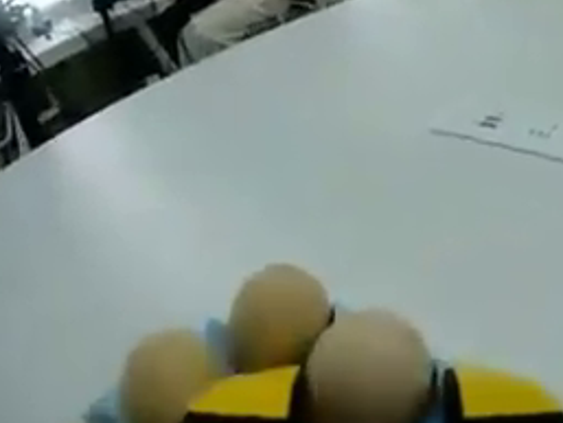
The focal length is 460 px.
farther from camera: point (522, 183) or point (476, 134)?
point (476, 134)
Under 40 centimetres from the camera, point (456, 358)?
yes
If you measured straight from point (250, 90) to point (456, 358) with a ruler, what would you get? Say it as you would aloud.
forty centimetres
